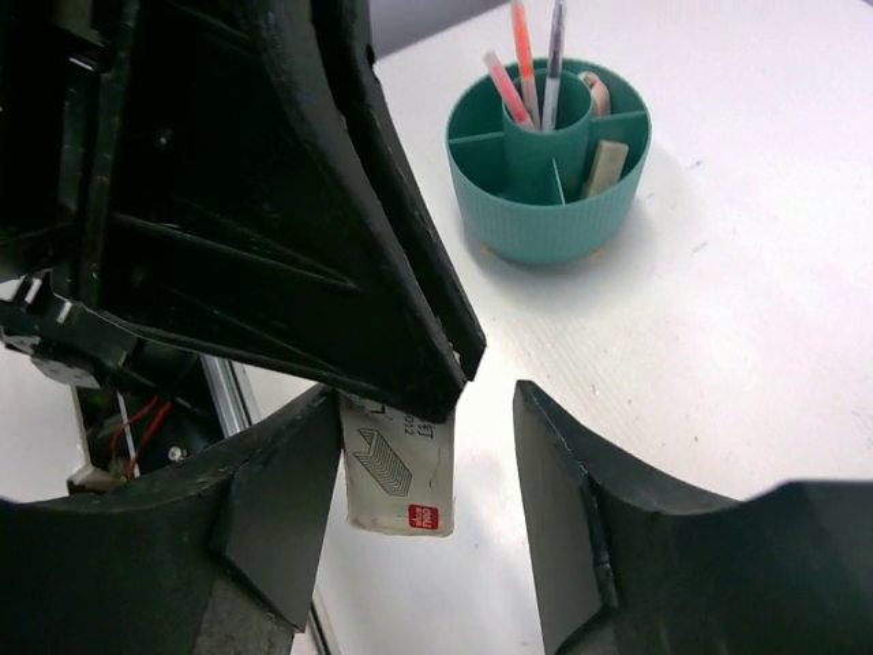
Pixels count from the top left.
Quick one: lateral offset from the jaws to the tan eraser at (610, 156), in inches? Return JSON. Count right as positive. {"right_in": 4.9}
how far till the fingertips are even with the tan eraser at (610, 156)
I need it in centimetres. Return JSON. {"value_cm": 27.4}
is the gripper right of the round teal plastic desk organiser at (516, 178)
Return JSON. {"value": false}
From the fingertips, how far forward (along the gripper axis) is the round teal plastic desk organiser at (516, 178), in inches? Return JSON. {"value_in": 10.7}
